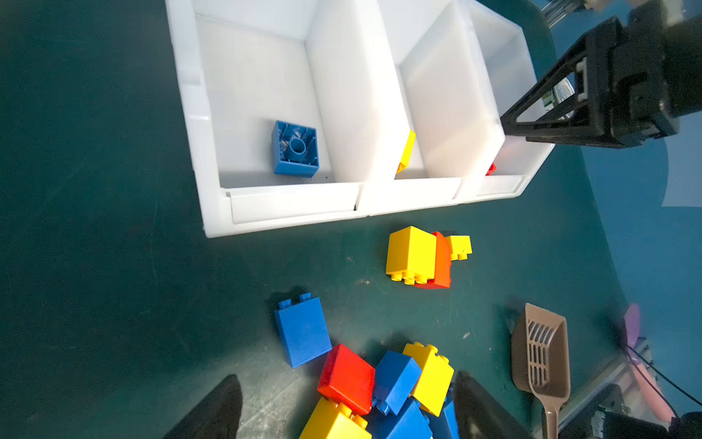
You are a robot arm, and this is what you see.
Operator: Turn the photo upside down with a half-turn. Is the blue brick seen at (303, 333) then to the right or left of the yellow lego seen at (413, 244)?
Robot: Right
Operator: If a scanner swept across the photo starting from its left edge, which would it reach first, the blue brick seen at (303, 333) or the yellow lego seen at (413, 244)?
Robot: The blue brick
Operator: Trimming the image upward from its lower edge, which of the yellow lego seen at (413, 244) or the blue brick seen at (303, 333) is the first to be trimmed off?
Robot: The blue brick
